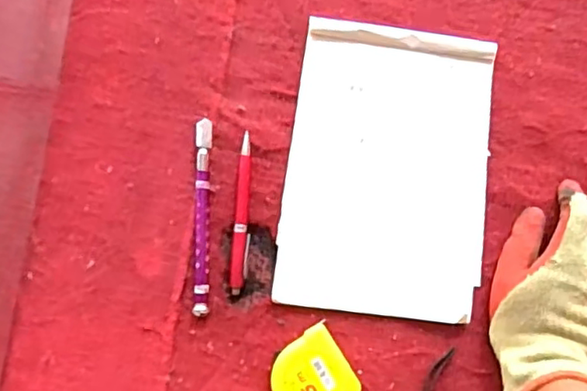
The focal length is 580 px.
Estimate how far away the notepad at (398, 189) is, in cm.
52.6
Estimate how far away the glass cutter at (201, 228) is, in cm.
50.1
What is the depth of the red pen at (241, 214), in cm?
50.6
